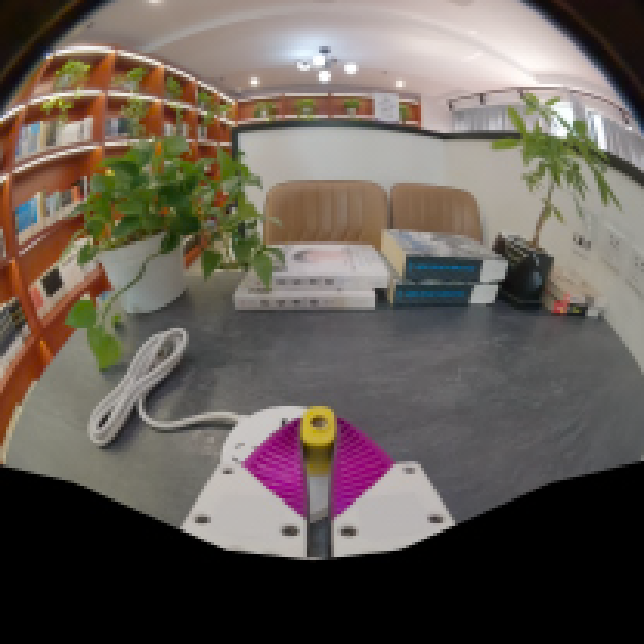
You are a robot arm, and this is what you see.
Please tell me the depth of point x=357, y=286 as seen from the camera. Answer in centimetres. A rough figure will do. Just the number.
40
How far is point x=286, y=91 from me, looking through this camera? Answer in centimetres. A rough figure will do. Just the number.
316
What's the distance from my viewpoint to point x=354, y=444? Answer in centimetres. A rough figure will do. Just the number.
12
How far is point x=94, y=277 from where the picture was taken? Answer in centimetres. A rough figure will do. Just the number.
122
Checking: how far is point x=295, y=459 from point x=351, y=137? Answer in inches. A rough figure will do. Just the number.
57
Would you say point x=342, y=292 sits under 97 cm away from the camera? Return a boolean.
true
